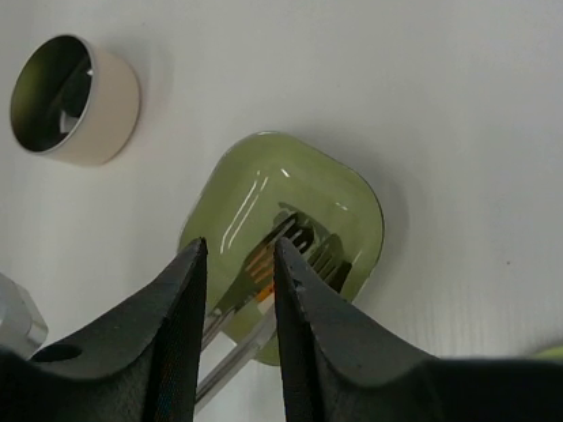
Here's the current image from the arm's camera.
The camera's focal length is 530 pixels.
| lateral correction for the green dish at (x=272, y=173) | right |
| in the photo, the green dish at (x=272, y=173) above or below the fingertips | above |
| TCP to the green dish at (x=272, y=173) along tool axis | 18.1 cm |
